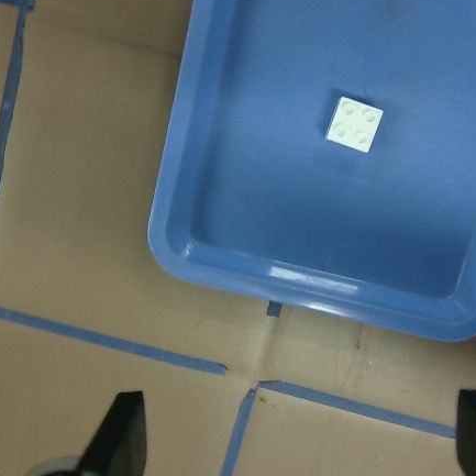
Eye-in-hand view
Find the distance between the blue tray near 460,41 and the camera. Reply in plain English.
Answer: 0.38 meters, roughly.
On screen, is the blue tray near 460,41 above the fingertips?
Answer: Yes.
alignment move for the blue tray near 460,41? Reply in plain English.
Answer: You'd go 0.13 meters to the right and 0.16 meters up.
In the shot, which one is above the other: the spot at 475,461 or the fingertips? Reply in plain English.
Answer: In the shot, the fingertips are above the spot at 475,461.
